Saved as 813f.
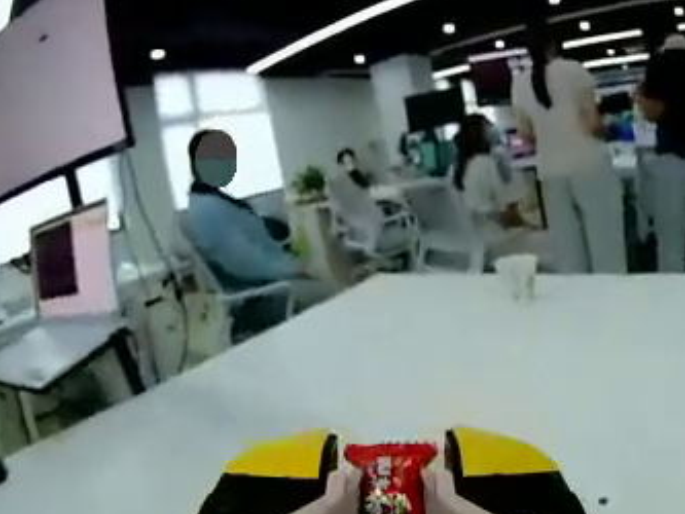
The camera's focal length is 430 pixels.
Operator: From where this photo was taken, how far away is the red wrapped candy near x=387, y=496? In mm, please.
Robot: ~106 millimetres
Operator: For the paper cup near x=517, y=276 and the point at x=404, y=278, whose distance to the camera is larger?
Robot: the point at x=404, y=278
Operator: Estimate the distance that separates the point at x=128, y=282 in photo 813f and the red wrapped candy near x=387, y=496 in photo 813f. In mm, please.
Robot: ~2146 millimetres
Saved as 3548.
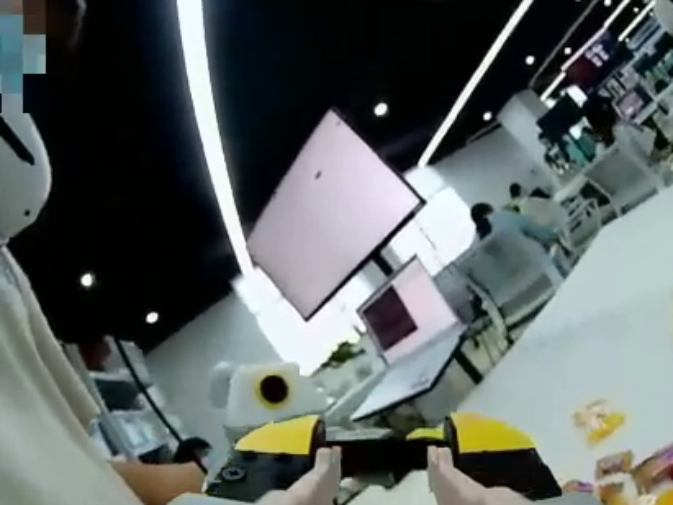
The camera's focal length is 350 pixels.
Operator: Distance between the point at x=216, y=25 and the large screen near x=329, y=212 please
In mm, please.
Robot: ~1882 millimetres
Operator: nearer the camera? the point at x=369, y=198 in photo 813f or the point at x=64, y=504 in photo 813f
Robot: the point at x=64, y=504 in photo 813f
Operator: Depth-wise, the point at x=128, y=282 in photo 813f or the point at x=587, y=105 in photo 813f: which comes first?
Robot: the point at x=587, y=105 in photo 813f
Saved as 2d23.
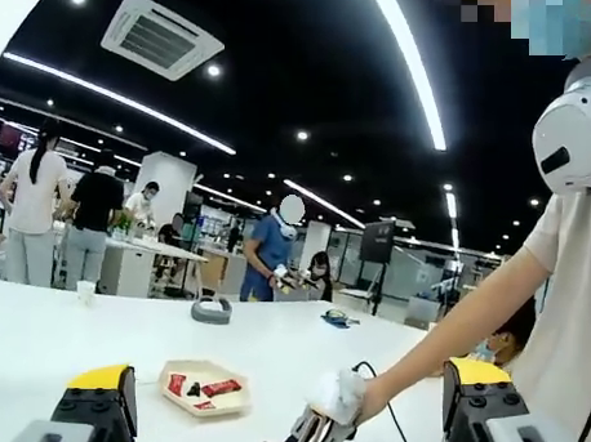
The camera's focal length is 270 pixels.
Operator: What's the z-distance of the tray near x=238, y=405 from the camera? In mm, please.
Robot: ~441 millimetres
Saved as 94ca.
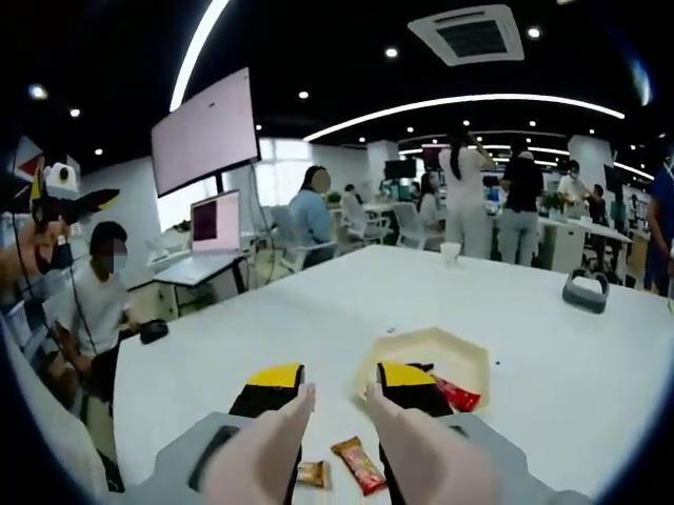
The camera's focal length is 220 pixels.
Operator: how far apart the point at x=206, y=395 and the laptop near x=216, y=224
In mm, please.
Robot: ~675 millimetres
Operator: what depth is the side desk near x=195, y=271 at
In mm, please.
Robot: ~640 millimetres
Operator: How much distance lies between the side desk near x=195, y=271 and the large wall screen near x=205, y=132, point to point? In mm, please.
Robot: ~490 millimetres
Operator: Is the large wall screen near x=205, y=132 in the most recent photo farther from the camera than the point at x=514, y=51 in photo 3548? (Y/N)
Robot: N
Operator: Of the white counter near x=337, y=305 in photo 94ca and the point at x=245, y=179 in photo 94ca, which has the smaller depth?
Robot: the white counter near x=337, y=305 in photo 94ca
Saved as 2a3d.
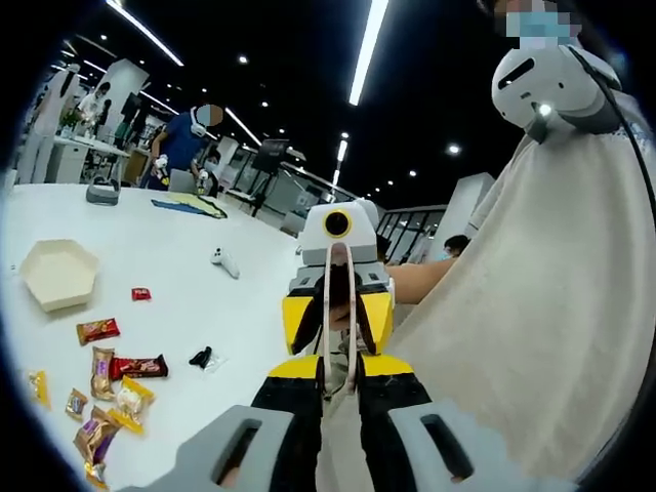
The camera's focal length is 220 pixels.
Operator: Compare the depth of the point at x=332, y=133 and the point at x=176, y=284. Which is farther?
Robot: the point at x=332, y=133
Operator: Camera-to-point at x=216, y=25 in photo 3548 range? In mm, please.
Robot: ~1885 millimetres
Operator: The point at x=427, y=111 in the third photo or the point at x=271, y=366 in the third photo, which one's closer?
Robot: the point at x=271, y=366 in the third photo
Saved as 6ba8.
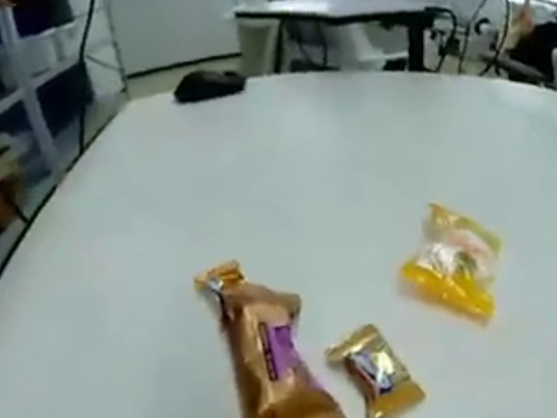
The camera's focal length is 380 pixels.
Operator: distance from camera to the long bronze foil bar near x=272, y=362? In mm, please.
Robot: ~142 millimetres
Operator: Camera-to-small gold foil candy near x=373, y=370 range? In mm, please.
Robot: ~148 millimetres
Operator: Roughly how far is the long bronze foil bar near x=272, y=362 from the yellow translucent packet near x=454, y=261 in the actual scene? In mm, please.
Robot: ~110 millimetres
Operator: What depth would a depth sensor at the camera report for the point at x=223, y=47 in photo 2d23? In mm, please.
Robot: ~1793 millimetres
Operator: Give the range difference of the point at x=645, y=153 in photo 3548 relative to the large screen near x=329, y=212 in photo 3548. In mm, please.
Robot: ~380 millimetres
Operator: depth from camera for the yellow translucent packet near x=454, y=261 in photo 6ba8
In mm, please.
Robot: ~185 millimetres
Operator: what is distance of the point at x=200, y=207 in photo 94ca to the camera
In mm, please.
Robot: ~811 millimetres
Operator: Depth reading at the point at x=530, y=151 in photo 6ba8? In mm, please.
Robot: ~329 millimetres
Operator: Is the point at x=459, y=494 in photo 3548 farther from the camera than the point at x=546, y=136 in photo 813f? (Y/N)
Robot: N
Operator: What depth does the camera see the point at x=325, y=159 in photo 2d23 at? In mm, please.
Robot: ~4567 millimetres
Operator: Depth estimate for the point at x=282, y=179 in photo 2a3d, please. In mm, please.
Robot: ~5447 millimetres
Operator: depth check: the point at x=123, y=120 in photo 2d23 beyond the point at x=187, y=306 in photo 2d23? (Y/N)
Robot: Y
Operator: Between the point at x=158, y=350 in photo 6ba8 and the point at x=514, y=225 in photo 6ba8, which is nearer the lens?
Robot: the point at x=158, y=350 in photo 6ba8
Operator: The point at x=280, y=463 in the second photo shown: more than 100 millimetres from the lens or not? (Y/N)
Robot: N
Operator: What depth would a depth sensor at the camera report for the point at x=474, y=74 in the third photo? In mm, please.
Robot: ~1741 millimetres
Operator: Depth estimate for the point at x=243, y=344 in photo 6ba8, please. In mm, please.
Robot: ~154 millimetres
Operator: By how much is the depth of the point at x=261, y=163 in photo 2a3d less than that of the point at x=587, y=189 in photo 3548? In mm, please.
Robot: 878 millimetres
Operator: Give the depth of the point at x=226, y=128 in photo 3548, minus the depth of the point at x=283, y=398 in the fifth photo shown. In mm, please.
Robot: 2765 millimetres
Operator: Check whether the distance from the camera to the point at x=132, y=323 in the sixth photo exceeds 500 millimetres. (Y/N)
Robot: N
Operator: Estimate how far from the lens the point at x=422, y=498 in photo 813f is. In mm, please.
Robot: ~102 millimetres
